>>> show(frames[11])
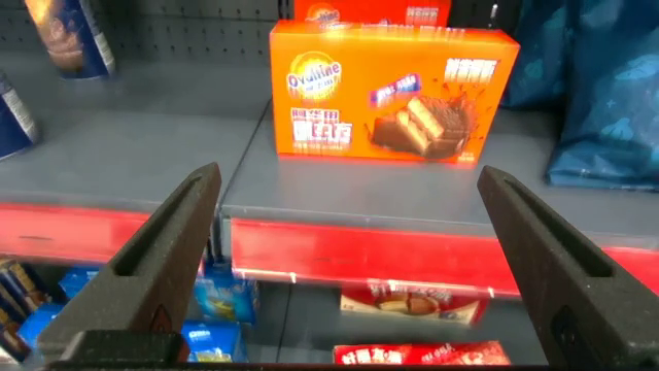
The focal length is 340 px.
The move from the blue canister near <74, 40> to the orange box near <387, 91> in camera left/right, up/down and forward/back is 33.0cm to the right, 8.6cm down and 10.5cm back.
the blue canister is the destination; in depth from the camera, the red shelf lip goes farther
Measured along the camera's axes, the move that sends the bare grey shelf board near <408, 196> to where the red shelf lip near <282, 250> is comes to 9.7cm to the left, 3.9cm down and 2.2cm back.
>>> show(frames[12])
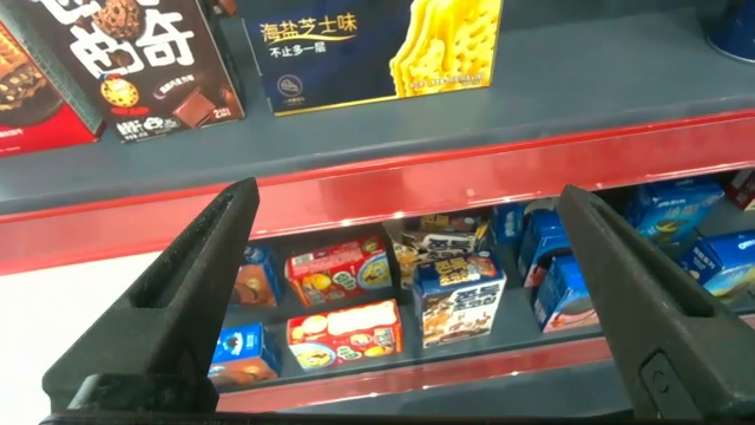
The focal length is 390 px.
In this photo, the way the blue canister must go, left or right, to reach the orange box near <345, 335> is left.
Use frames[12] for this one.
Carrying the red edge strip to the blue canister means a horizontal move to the right in the frame.
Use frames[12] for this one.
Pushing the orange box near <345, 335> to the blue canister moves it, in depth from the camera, closer
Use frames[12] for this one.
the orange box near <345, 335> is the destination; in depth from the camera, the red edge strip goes farther
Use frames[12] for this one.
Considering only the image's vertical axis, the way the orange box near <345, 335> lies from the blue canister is down.
